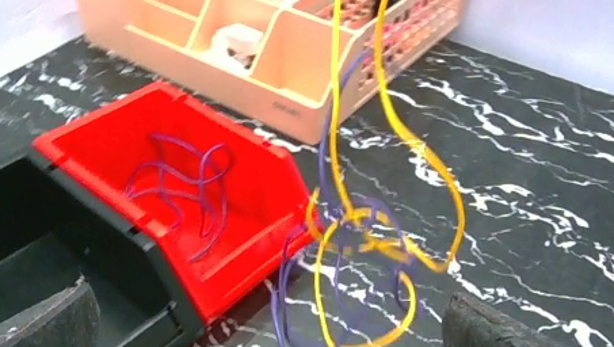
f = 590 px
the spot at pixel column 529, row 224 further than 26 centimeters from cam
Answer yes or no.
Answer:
Yes
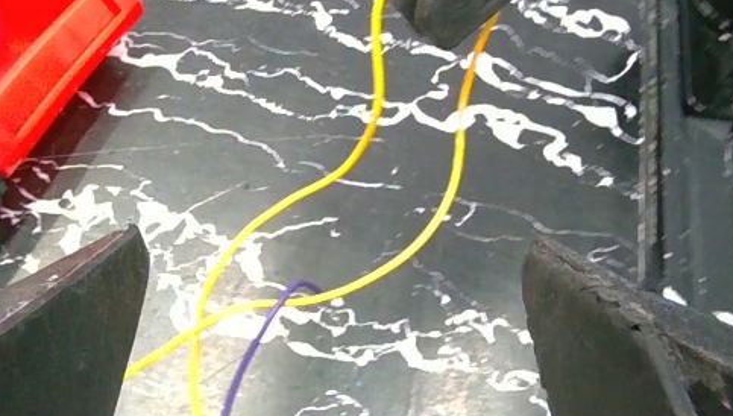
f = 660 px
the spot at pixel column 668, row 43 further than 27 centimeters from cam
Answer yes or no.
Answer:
Yes
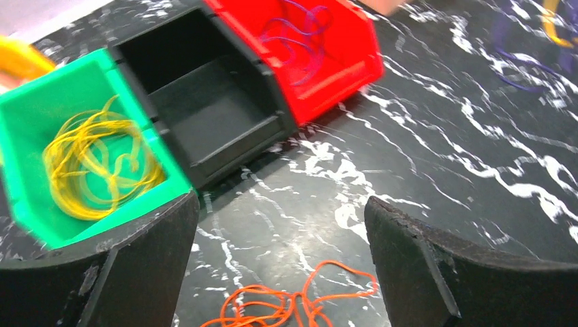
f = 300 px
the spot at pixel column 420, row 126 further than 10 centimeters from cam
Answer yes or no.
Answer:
Yes
